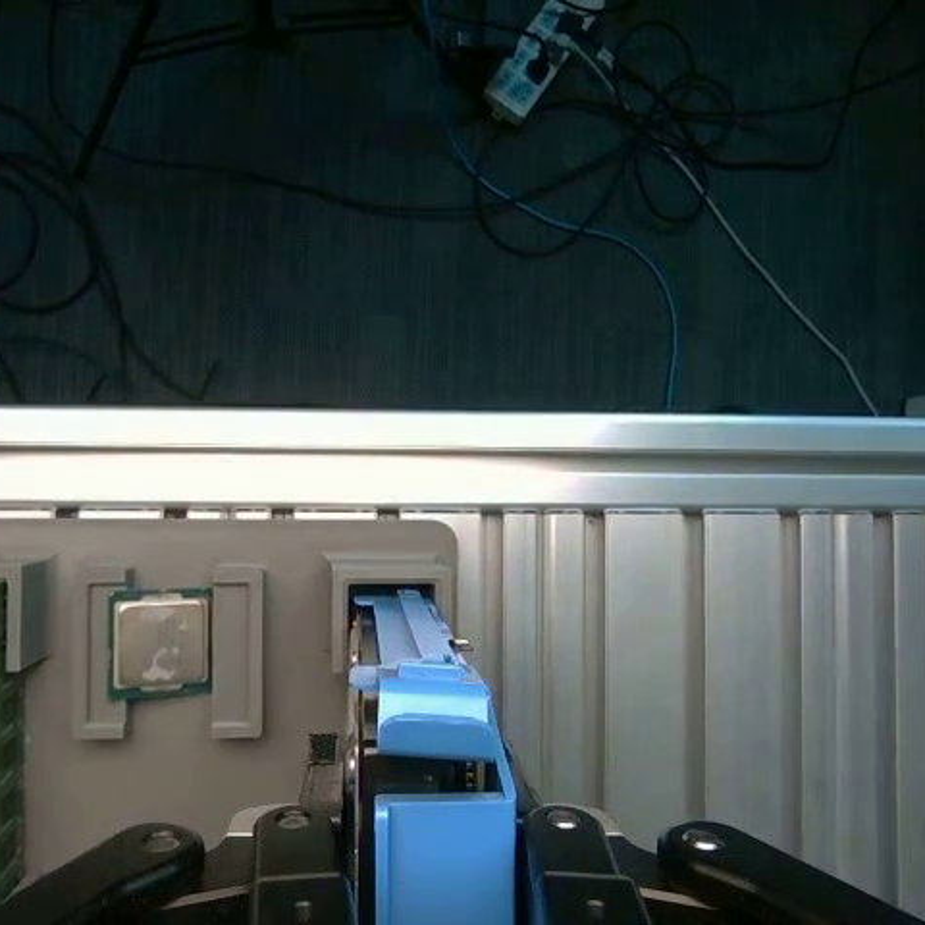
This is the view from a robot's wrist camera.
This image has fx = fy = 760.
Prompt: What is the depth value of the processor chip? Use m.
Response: 0.267 m

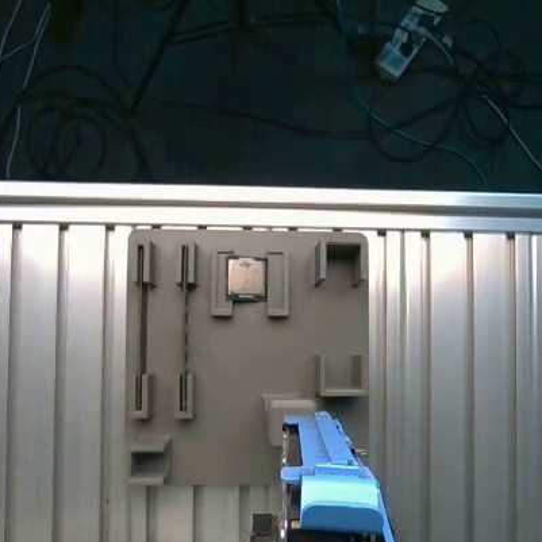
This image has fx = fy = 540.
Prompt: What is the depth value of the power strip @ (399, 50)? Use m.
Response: 1.334 m

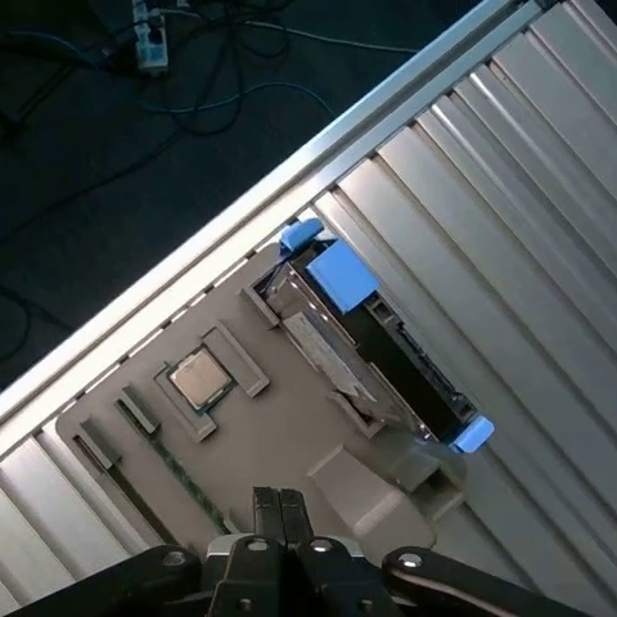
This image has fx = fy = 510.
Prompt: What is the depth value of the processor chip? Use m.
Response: 0.349 m

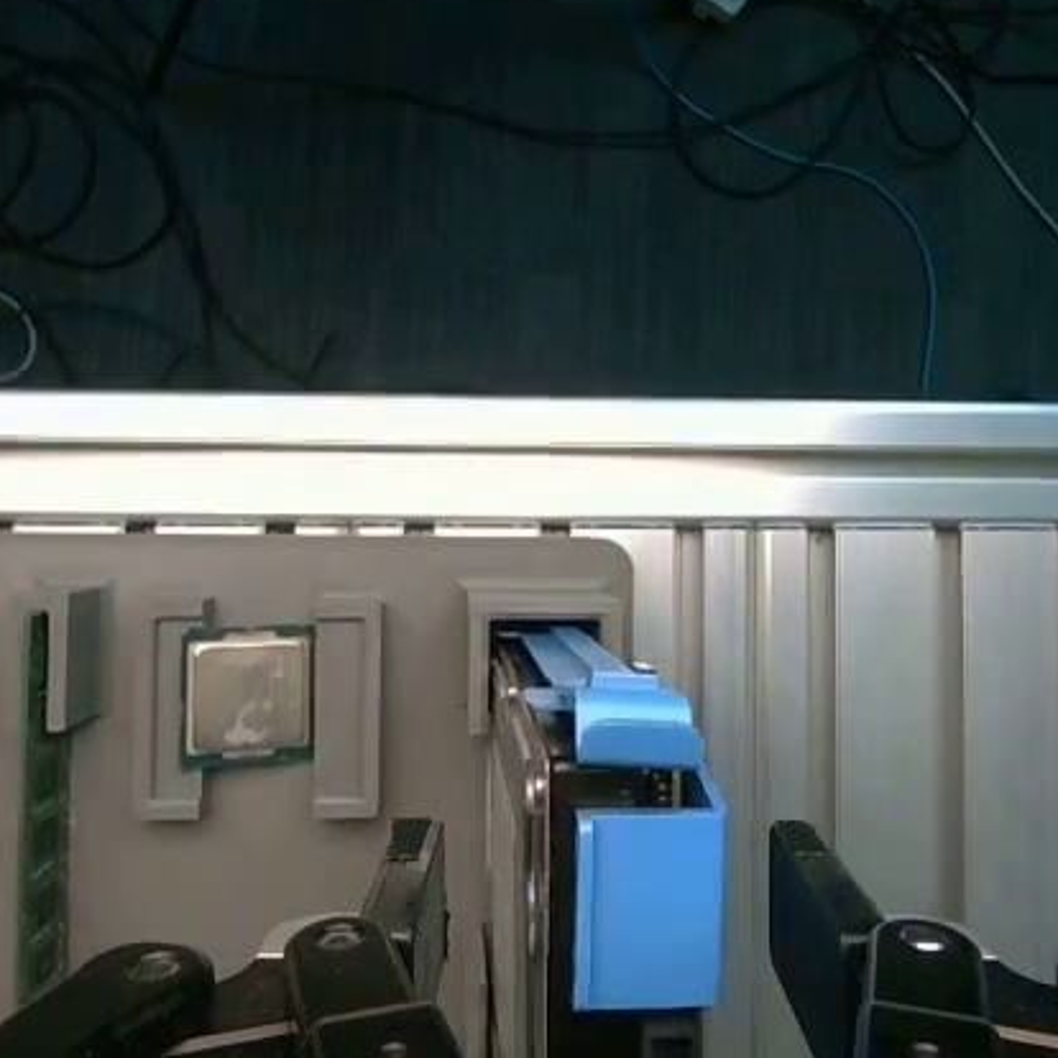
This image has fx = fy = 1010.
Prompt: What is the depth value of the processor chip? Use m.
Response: 0.271 m

